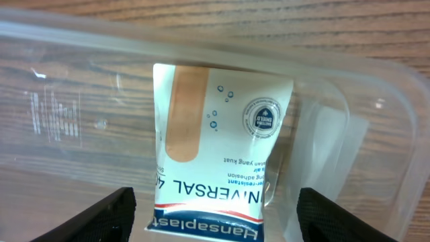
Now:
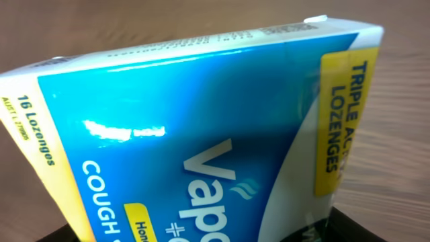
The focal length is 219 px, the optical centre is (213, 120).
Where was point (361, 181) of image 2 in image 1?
[414, 177]
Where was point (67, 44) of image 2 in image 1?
out of view
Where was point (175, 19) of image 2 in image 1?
out of view
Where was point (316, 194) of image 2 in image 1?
moved
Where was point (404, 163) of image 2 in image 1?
out of view
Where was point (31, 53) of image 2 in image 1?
out of view
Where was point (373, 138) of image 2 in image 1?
out of view
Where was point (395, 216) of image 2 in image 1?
out of view
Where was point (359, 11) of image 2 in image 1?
out of view
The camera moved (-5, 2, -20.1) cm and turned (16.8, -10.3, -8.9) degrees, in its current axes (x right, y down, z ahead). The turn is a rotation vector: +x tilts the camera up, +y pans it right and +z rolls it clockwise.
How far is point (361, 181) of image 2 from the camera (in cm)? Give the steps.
In image 1: (414, 177)
Lens distortion: small
Corrected for the turn = (414, 177) rotated by (-16.8, 10.3, 8.9) degrees = (531, 330)
Shift in x = 531 - 361 = 170 px
Pixels from centre = 531 - 213 = 318 px
Depth = (focal length * move right - pixels from centre * move ahead) / shift = (219 * (-5) - 318 * (-20.1)) / 170 = (-1095 - (-6391.8)) / 170 = 5296.8 / 170 = 31.2 cm
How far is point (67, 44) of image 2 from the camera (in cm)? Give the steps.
In image 1: out of view, so can't triangulate
Depth by eye ~ 49.8 cm
